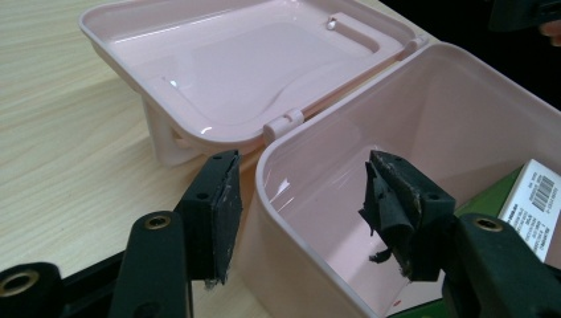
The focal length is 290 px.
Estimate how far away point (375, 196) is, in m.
0.094
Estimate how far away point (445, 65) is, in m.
0.231
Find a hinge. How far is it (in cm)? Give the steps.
Position in the image: (285, 122)
Edge pixels: (264, 136), (300, 113)
Span in the image = sqrt((300 - 264)^2 + (136 - 113)^2) = 43 px
Physical span: about 2.1 cm
Distance = focal length * physical span / span in the image = 290 * 2.1 / 43 = 14.2 cm
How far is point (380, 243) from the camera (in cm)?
25.5
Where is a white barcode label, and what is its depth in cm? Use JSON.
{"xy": [539, 199], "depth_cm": 19.1}
